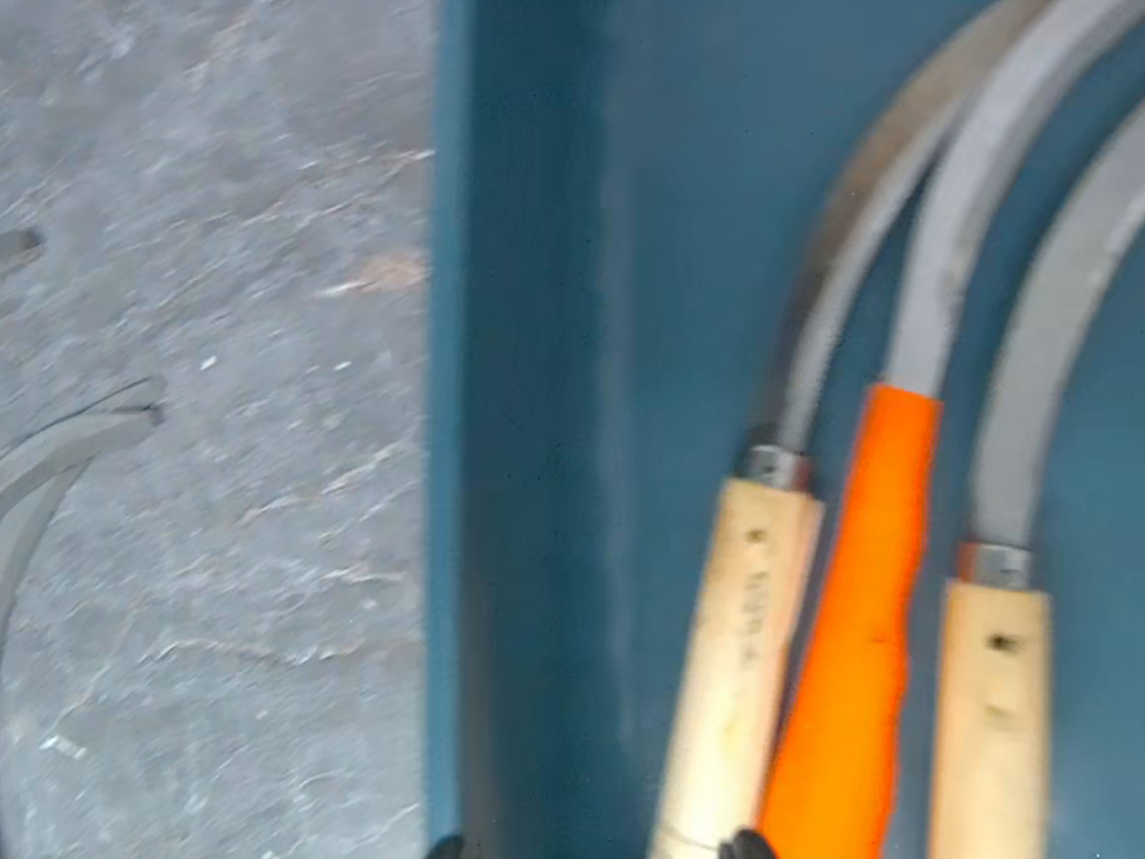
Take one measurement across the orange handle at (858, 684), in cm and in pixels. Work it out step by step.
Real span ≈ 2.3 cm
Edge pixels: (801, 675), (903, 692)
Span in the image = √((903 − 801)² + (692 − 675)²) = 103 px
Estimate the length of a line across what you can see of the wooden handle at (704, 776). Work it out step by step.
Real span ≈ 2.2 cm
Edge pixels: (665, 769), (761, 788)
Span in the image = √((761 − 665)² + (788 − 769)²) = 98 px
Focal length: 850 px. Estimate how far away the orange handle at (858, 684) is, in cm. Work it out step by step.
Distance = focal length × real span / span in the image = 850 × 2.3 / 103 = 19.0 cm
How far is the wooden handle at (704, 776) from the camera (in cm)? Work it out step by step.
Distance = focal length × real span / span in the image = 850 × 2.2 / 98 = 19.1 cm
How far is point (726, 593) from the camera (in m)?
0.194
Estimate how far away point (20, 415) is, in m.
0.280
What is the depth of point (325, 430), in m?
0.251
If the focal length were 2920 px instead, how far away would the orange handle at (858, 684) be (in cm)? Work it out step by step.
Distance = focal length × real span / span in the image = 2920 × 2.3 / 103 = 65.2 cm
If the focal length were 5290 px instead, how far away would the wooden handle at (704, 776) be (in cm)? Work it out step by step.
Distance = focal length × real span / span in the image = 5290 × 2.2 / 98 = 118.8 cm
